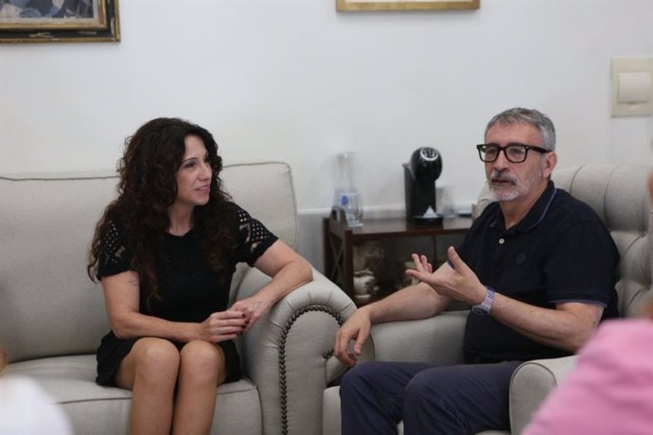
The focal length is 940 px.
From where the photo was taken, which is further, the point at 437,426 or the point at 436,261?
the point at 436,261

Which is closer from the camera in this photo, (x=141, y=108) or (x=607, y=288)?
(x=607, y=288)

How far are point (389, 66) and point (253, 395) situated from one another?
153 cm

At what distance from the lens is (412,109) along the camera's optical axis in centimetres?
361

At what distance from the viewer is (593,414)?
2.53ft

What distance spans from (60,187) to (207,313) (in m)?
0.67

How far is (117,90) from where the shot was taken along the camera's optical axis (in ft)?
11.0

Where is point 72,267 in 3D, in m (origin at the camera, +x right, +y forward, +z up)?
(-0.79, 2.91, -0.15)

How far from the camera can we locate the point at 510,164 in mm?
2404

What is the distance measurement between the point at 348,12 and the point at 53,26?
1069mm

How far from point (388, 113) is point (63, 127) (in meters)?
1.20

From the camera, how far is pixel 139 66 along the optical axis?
337 centimetres

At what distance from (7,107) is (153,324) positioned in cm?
120

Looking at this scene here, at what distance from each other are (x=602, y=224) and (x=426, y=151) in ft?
3.73

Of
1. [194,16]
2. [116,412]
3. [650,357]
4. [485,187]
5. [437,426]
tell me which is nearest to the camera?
[650,357]

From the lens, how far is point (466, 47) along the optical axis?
143 inches

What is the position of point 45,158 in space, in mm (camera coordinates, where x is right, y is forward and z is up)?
(-1000, 3334, 211)

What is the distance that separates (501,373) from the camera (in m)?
2.18

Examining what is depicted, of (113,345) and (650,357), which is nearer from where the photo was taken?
(650,357)

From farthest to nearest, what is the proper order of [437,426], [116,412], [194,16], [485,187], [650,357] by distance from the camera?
[194,16]
[485,187]
[116,412]
[437,426]
[650,357]

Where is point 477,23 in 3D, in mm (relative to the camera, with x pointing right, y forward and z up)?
(585, 3629, 754)

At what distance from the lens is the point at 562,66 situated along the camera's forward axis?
12.2 feet

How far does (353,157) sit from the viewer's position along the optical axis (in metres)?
3.57
